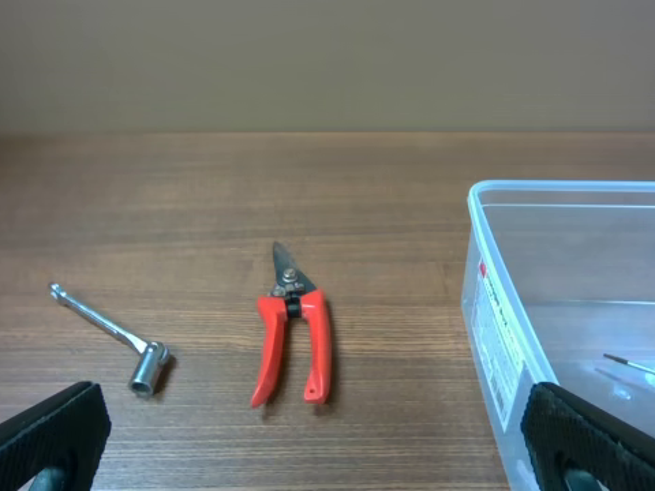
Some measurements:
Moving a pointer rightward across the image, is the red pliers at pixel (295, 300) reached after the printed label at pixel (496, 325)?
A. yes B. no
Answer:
B. no
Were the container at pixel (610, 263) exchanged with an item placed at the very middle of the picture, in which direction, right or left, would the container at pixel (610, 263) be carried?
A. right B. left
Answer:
B. left
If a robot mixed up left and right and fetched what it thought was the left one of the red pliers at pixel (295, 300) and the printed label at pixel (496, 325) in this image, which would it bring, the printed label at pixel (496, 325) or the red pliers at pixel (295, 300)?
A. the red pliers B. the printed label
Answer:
B. the printed label
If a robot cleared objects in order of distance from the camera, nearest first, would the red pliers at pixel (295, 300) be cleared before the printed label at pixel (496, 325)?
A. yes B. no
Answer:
B. no
